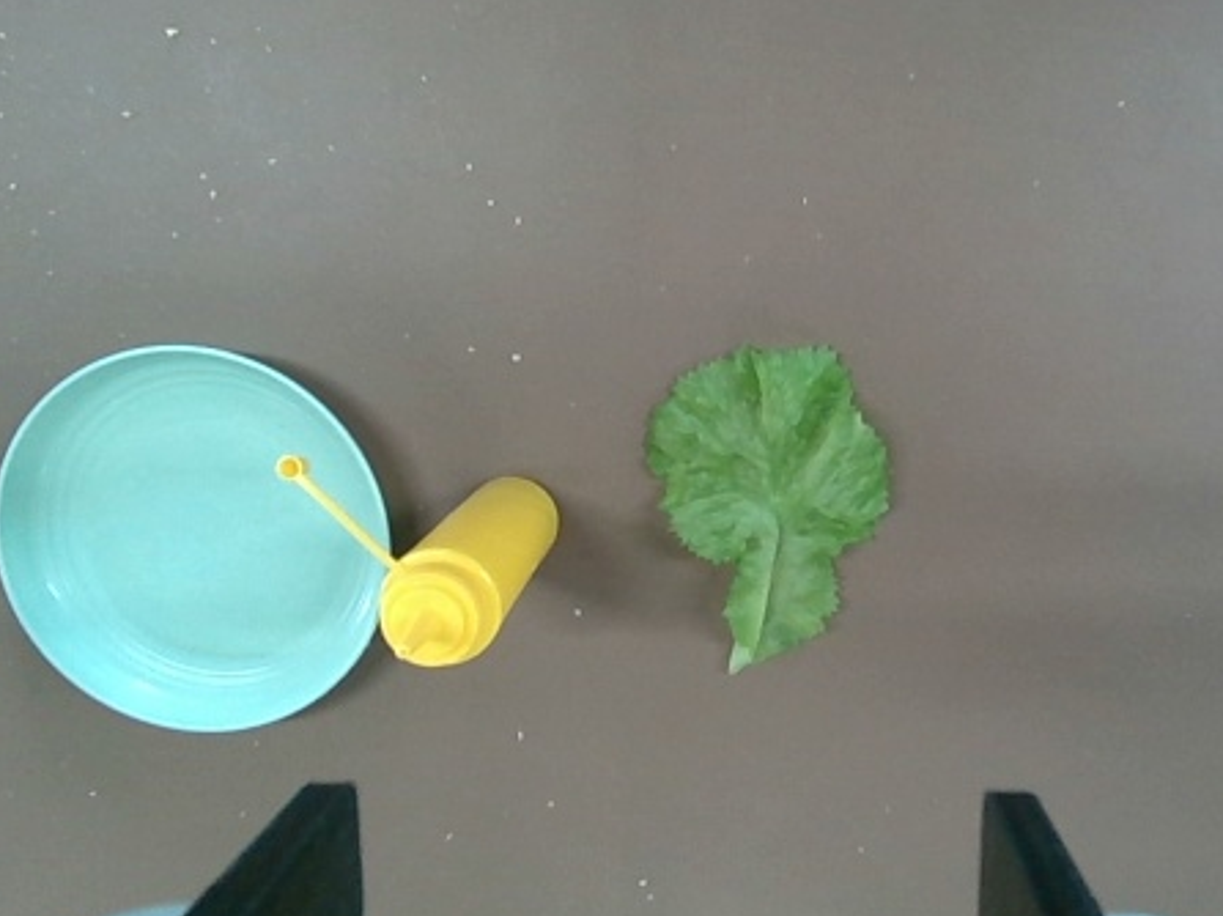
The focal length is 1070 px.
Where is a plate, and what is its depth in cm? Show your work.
Position in the image: (179, 577)
Edge pixels: (189, 346), (189, 728)
Size in the image = 728 - 346 = 382 px
True size ~ 19.7 cm
Depth = focal length * true size / size in the image = 1070 * 19.7 / 382 = 55.2 cm
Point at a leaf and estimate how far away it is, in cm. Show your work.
Position in the image: (763, 451)
Edge pixels: (724, 358), (832, 616)
Size in the image = sqrt((832 - 724)**2 + (616 - 358)**2) = 280 px
True size ~ 14.5 cm
Depth = focal length * true size / size in the image = 1070 * 14.5 / 280 = 55.4 cm
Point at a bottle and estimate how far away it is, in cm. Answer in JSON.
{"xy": [448, 596], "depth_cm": 39.7}
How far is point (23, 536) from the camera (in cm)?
52.8
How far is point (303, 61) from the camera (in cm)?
51.2
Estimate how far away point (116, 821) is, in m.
0.58
